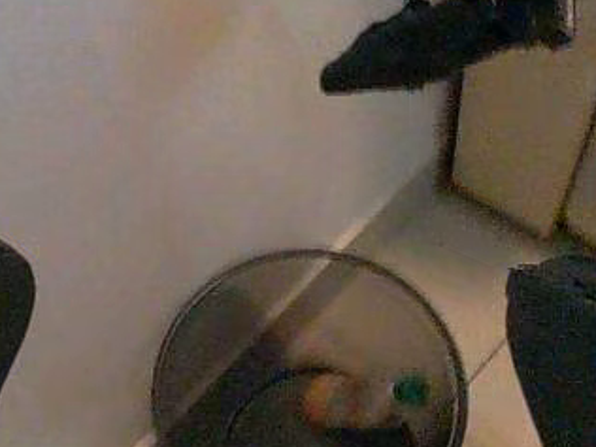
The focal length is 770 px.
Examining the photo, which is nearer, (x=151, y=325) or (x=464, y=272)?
(x=151, y=325)

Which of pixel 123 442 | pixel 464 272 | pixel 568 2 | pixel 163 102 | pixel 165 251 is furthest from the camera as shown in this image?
pixel 464 272

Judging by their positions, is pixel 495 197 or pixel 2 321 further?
pixel 495 197

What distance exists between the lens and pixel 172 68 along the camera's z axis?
1.626ft

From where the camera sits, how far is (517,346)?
0.104 meters

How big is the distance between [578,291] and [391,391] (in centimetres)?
75.2

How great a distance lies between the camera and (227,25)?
51.5 cm

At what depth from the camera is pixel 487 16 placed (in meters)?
0.258

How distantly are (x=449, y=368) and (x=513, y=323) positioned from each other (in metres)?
0.653

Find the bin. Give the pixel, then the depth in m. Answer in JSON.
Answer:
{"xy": [176, 351], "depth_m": 0.719}

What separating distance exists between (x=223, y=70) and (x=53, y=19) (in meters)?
0.164

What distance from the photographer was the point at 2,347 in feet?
0.293

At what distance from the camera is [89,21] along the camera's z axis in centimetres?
41.6

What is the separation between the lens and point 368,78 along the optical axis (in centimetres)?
28.9

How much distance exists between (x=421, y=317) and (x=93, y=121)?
41.3 centimetres

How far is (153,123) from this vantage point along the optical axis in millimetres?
512

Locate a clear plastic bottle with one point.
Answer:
[351,400]

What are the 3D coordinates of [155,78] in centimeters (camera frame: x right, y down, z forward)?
(-9.1, -9.2, 48.8)

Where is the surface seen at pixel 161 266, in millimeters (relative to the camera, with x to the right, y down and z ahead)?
(-111, 36, 621)
